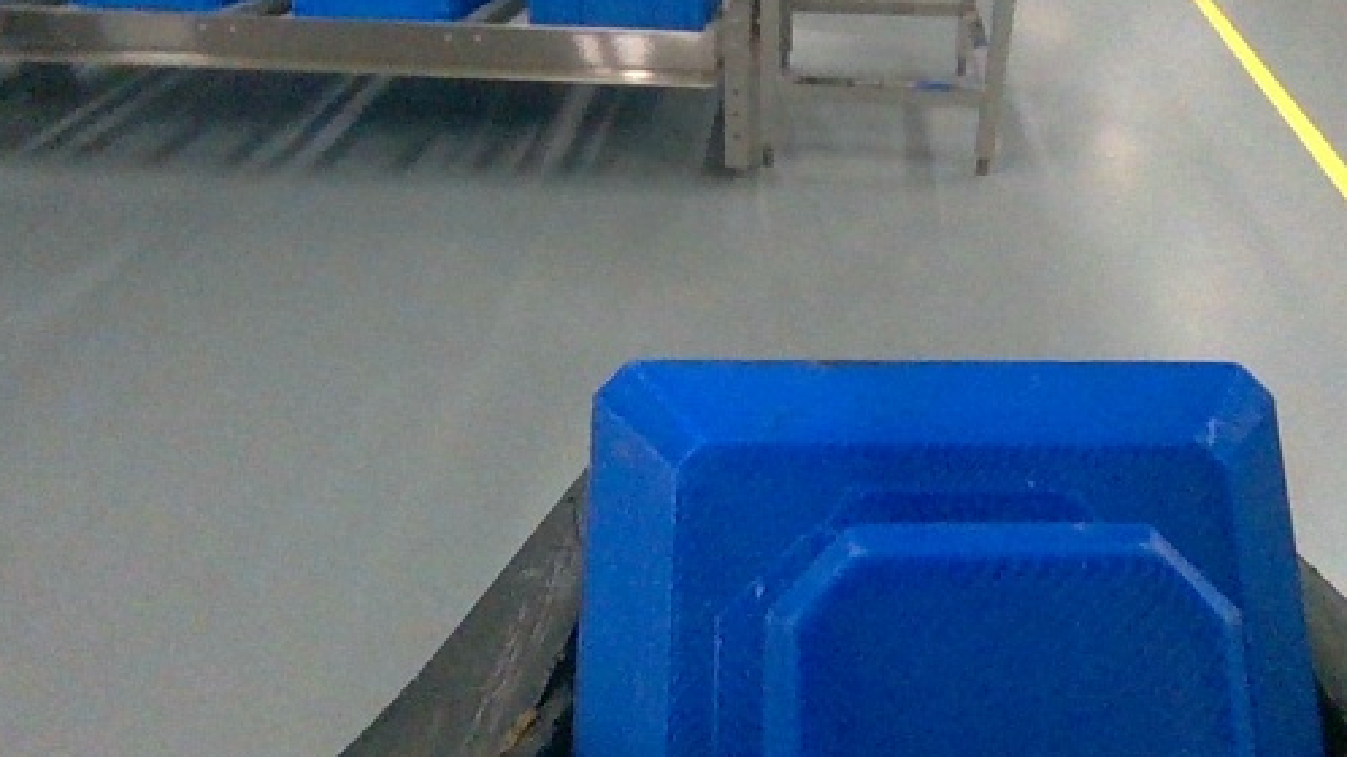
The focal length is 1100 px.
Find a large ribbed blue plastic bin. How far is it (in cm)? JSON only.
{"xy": [1118, 650], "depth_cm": 6.2}
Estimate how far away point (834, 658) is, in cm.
6.1
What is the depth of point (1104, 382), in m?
0.073
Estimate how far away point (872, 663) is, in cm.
6.1
